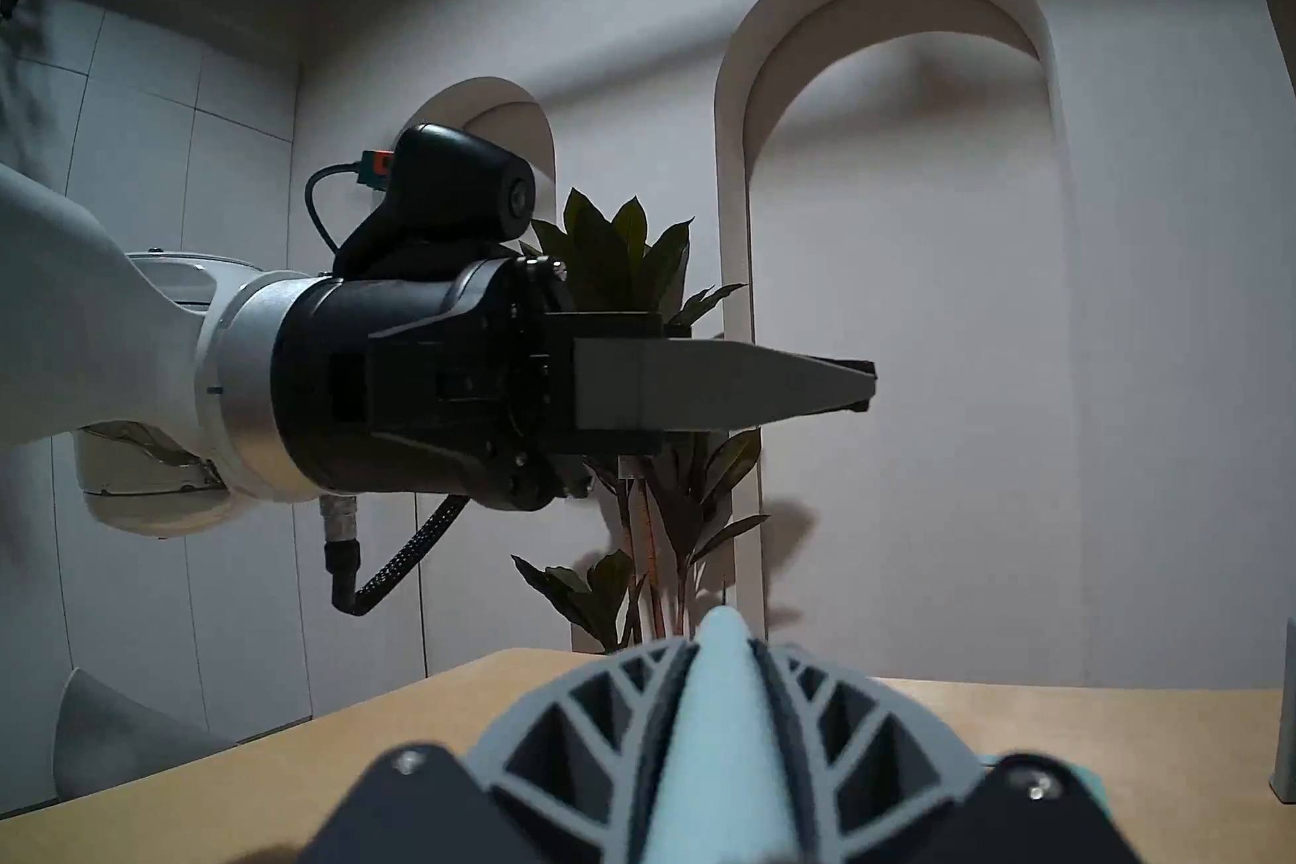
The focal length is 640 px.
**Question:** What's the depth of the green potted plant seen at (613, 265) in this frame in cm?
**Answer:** 134.3

